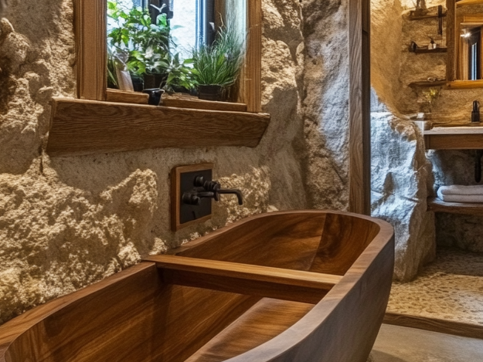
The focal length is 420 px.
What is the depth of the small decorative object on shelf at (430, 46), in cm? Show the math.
Edges: (407, 48), (446, 47)
True size ≈ 29.7 cm
Size in pixels = √((446 - 407)² + (48 - 47)²) = 39 px
Distance = focal length × true size / size in pixels = 420 × 29.7 / 39 = 319.8 cm
